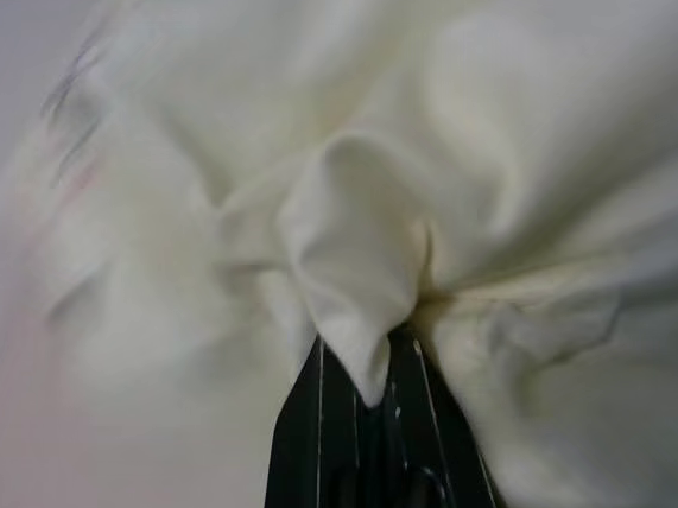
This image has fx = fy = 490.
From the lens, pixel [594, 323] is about 3.0 inches away.
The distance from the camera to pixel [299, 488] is 2.6 inches.
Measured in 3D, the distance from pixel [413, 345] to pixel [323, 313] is 0.6 inches.
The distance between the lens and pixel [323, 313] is 3.1 inches.
